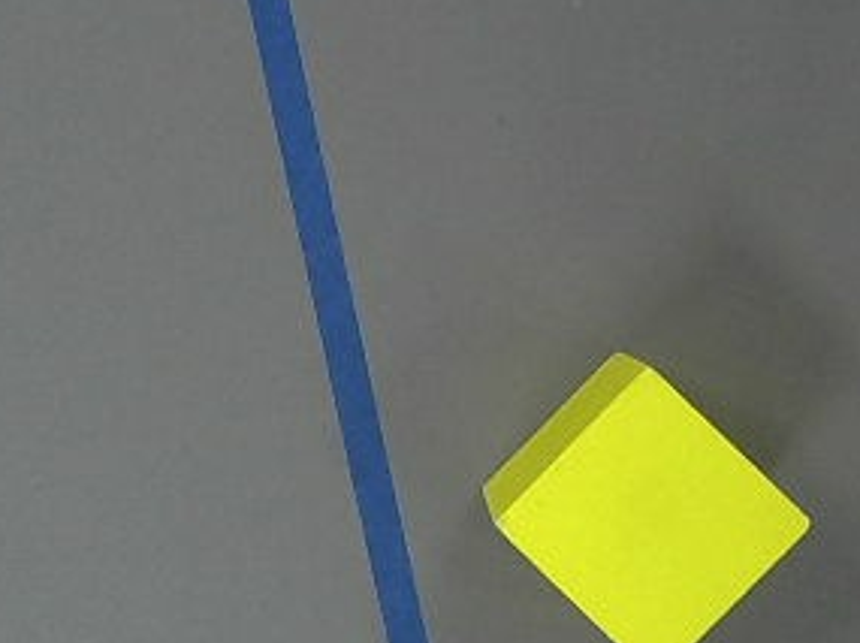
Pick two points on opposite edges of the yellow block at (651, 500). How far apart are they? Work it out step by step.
Real size ≈ 5.0 cm
Edge pixels: (562, 590), (720, 432)
Size in the image = sqrt((720 - 562)^2 + (590 - 432)^2) = 223 px
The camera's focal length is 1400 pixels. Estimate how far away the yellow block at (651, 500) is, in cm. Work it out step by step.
Distance from the camera = focal length * real size / size in the image = 1400 * 5.0 / 223 = 31.4 cm
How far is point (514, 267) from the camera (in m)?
0.35
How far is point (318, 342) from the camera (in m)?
0.36
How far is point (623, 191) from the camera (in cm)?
35.4
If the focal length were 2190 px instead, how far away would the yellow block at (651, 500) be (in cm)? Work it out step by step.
Distance from the camera = focal length * real size / size in the image = 2190 * 5.0 / 223 = 49.1 cm
